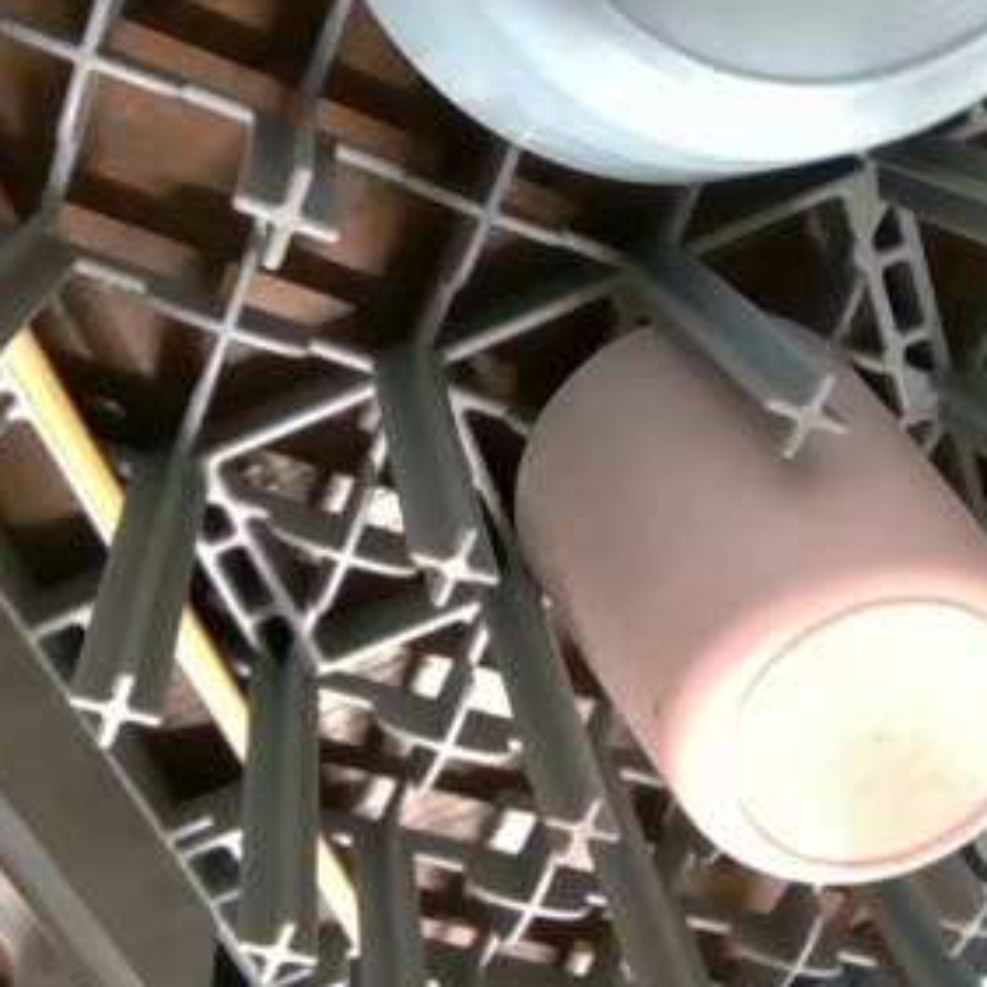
The span of the pink cup from edge to edge is 6 cm.
Physically, the pink cup is about 10 cm in length.
In this image, the depth of the wooden stick located at x=54, y=407 is roughly 22 cm.
The 3D distance between the wooden stick located at x=54, y=407 and the pink cup located at x=799, y=614 comes to 14 cm.
